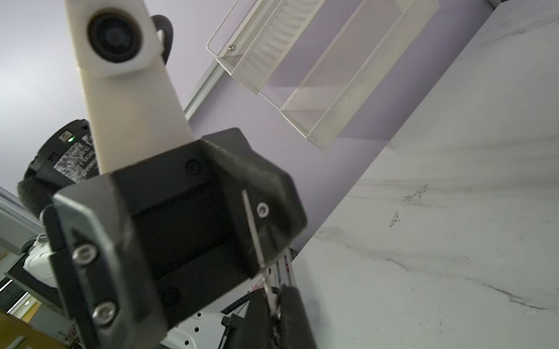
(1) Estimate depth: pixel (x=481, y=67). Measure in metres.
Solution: 0.53 m
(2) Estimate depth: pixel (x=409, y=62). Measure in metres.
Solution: 0.64 m
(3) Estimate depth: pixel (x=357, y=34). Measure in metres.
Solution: 0.59 m
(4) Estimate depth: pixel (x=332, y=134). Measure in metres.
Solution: 0.54 m
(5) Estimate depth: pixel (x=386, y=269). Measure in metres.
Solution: 0.47 m
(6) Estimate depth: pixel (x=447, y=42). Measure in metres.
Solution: 0.64 m
